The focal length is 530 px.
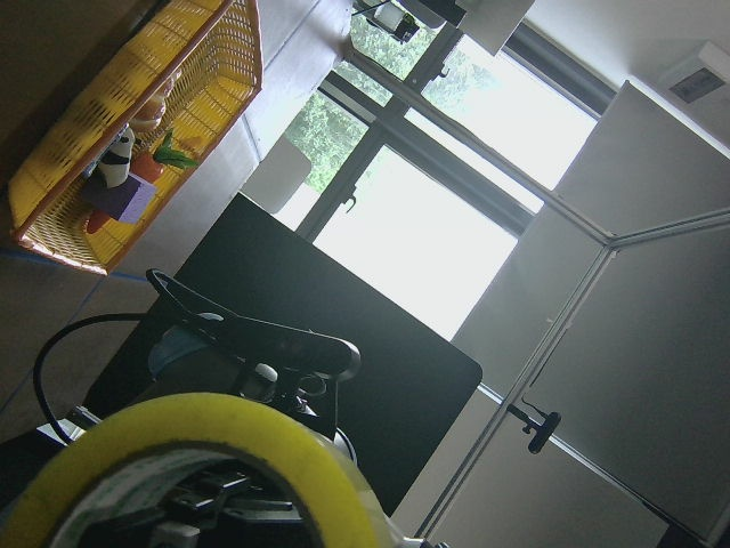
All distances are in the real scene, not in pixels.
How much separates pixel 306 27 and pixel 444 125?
49.4 cm

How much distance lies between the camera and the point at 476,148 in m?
1.439

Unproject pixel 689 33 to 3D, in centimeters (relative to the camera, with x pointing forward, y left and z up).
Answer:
(229.7, -141.1, 106.1)

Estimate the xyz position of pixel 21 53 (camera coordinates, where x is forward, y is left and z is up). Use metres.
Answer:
(0.476, 0.311, 0.202)

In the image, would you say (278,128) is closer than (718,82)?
Yes

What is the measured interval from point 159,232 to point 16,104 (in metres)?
0.573

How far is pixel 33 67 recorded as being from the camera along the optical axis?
1.644 ft

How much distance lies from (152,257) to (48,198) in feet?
2.026

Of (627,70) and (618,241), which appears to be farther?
(627,70)

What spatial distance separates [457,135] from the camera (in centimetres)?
143.6

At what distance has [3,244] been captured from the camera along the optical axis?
632 millimetres

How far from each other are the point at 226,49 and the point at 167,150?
17.3 centimetres

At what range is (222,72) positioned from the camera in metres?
0.839

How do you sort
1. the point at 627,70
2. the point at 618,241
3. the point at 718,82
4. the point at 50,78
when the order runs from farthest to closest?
the point at 627,70
the point at 718,82
the point at 618,241
the point at 50,78

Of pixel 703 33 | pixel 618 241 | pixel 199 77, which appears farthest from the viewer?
pixel 703 33

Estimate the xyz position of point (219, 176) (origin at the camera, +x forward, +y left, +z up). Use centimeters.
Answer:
(119.5, 32.9, 22.7)

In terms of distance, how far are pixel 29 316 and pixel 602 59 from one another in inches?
114.46

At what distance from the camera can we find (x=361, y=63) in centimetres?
142.8

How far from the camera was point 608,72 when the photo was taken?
2.843m

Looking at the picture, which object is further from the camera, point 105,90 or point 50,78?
point 105,90

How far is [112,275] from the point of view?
99.7 cm

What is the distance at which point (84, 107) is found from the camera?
1.874 feet

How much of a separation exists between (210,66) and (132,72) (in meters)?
0.243
